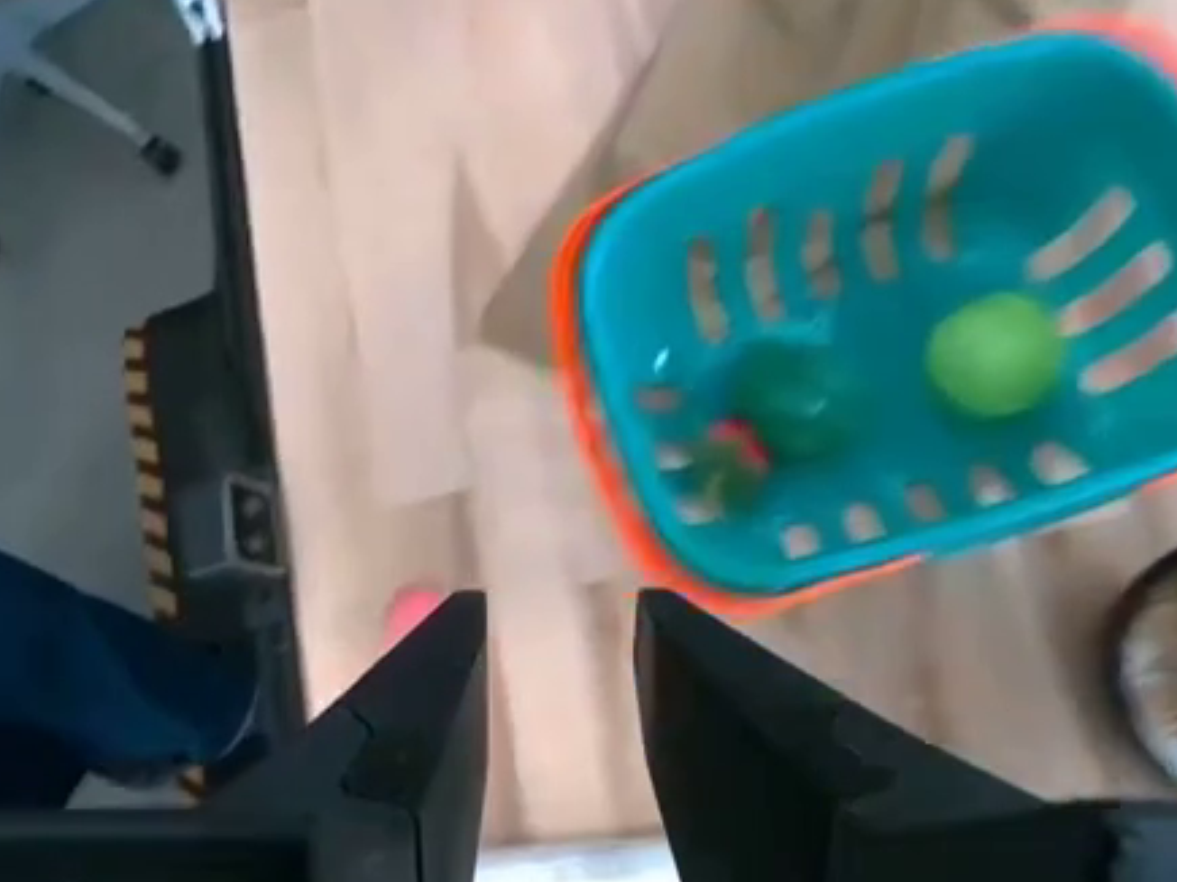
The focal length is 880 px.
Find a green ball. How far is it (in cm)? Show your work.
Pixel: (997, 347)
Edge pixels: (941, 385), (1057, 327)
Apparent size = sqrt((1057 - 941)^2 + (385 - 327)^2) = 130 px
Actual size: about 4.7 cm
Distance = focal length * actual size / apparent size = 880 * 4.7 / 130 = 31.8 cm
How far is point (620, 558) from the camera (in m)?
0.392
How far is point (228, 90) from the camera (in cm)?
51.5
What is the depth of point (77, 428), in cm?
151.5
